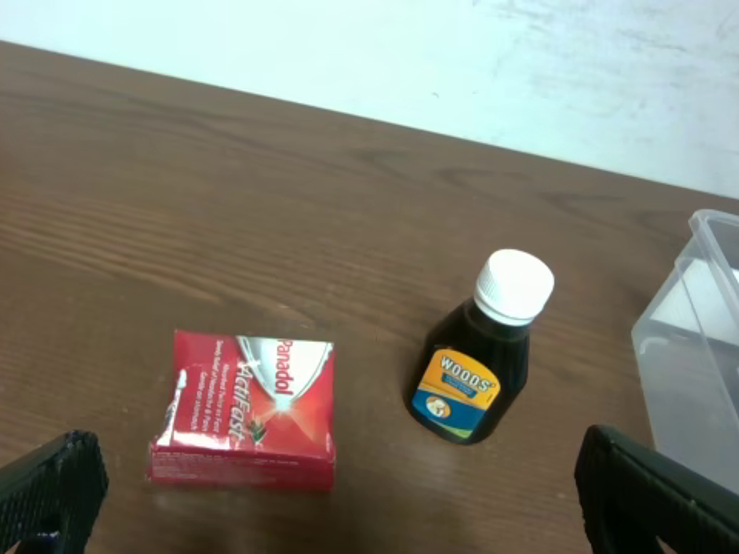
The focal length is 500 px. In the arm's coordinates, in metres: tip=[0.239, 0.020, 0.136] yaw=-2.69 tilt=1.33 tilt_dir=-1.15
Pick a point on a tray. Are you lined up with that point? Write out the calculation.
Tray: pixel (695, 333)
Spot straight below the gripper: below the image
Error right in the image ~ 0.236 m
Error up in the image ~ 0.157 m
Image right, in the arm's axes = (cos(yaw), sin(yaw)) = (cos(-2.69), sin(-2.69)) = (-0.900, -0.436)
Image up, in the arm's axes = (-sin(yaw), cos(yaw)) = (0.436, -0.900)
Move = error right * image right + error up * image up = 0.236 * (-0.900, -0.436) + 0.157 * (0.436, -0.900) = (-0.144, -0.244) m
New position = tip + move = (0.239, 0.020) + (-0.144, -0.244) = (0.095, -0.224) m
Length of the move = sqrt((-0.144)**2 + (-0.244)**2) = 0.283 m
Lined up (within 0.02 m)? 0.283 >= 0.02, so no
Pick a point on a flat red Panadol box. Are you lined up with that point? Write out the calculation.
Flat red Panadol box: pixel (245, 408)
Spot straight below the gripper: below the image
Error right in the image ~ -0.019 m
Error up in the image ~ 0.091 m
Image right, in the arm's axes = (cos(yaw), sin(yaw)) = (cos(-2.69), sin(-2.69)) = (-0.900, -0.436)
Image up, in the arm's axes = (-sin(yaw), cos(yaw)) = (0.436, -0.900)
Move = error right * image right + error up * image up = -0.019 * (-0.900, -0.436) + 0.091 * (0.436, -0.900) = (0.057, -0.074) m
New position = tip + move = (0.239, 0.020) + (0.057, -0.074) = (0.296, -0.054) m
Length of the move = sqrt(0.057**2 + (-0.074)**2) = 0.093 m
Lined up (within 0.02 m)? 0.093 >= 0.02, so no
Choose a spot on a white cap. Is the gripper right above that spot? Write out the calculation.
White cap: pixel (514, 287)
Spot straight below the gripper: below the image
Error right in the image ~ 0.087 m
Error up in the image ~ 0.111 m
Image right, in the arm's axes = (cos(yaw), sin(yaw)) = (cos(-2.69), sin(-2.69)) = (-0.900, -0.436)
Image up, in the arm's axes = (-sin(yaw), cos(yaw)) = (0.436, -0.900)
Move = error right * image right + error up * image up = 0.087 * (-0.900, -0.436) + 0.111 * (0.436, -0.900) = (-0.030, -0.138) m
New position = tip + move = (0.239, 0.020) + (-0.030, -0.138) = (0.209, -0.118) m
Length of the move = sqrt((-0.030)**2 + (-0.138)**2) = 0.141 m
Lined up (within 0.02 m)? 0.141 >= 0.02, so no
